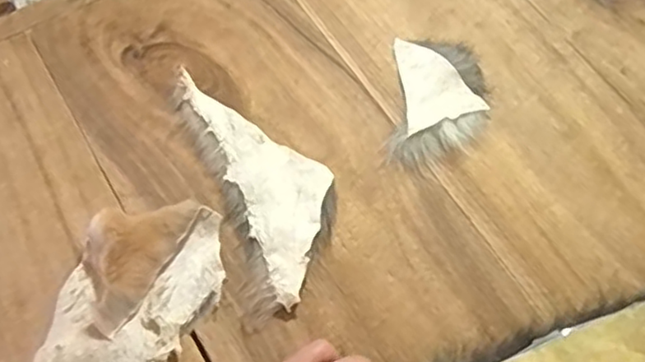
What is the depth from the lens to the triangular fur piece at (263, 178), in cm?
51.2
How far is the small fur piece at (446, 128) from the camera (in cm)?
54.3
